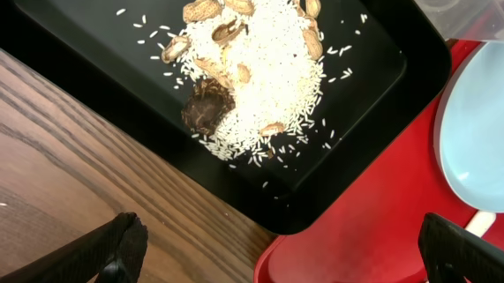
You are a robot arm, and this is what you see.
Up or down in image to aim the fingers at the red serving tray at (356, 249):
down
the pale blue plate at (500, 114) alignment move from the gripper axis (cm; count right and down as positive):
[20.4, 3.4]
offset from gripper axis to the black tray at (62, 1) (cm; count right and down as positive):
[-14.5, -6.5]
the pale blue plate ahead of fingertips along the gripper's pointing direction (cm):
17.4
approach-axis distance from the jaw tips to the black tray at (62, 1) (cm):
13.3
